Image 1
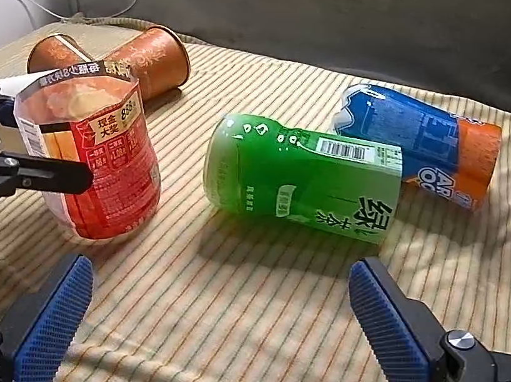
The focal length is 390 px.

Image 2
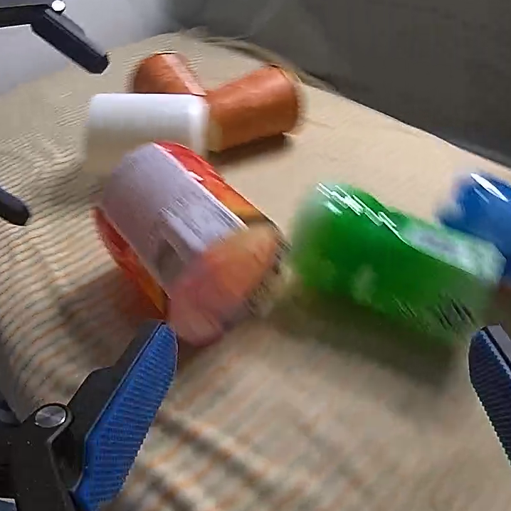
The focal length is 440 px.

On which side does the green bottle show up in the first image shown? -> Right
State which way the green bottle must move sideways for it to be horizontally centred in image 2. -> Left
